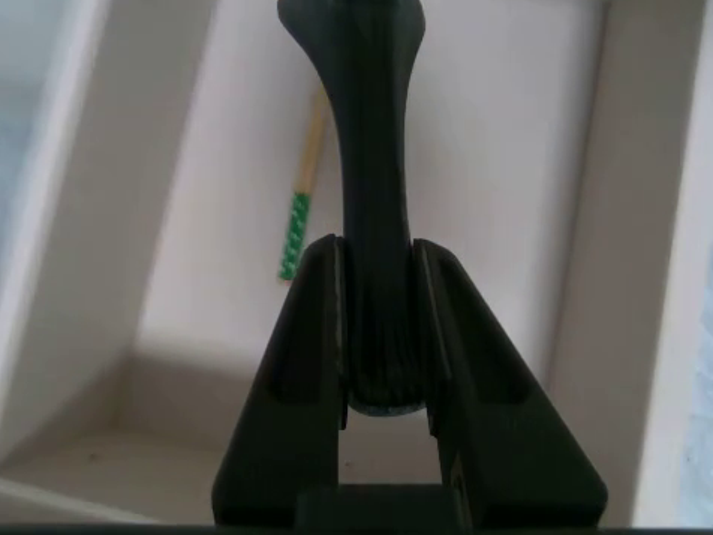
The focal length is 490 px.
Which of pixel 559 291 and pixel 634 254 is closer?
pixel 634 254

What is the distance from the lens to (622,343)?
28.6 centimetres

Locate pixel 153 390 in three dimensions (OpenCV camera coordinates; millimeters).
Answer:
(-164, 99, 392)

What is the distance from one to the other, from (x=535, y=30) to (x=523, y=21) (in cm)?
1.2

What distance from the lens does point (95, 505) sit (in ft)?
0.84

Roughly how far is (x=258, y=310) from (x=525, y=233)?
22.2 cm

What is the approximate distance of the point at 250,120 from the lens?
16.14 inches

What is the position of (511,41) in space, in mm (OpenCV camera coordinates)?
(127, -185, 405)

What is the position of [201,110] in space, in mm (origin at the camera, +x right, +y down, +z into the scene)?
(-130, -132, 408)

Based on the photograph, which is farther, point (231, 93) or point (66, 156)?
point (231, 93)

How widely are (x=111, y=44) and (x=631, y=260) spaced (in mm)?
337

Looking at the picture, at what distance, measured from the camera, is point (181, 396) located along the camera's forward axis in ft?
1.28

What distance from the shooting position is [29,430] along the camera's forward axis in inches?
11.04

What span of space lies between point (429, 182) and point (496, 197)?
56 millimetres

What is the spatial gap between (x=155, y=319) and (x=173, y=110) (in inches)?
6.61

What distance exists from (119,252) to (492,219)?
0.931 feet

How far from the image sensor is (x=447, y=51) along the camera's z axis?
15.96 inches

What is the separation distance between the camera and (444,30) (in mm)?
405

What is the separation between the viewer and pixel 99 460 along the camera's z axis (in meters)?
0.32

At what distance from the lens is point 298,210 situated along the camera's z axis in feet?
1.30
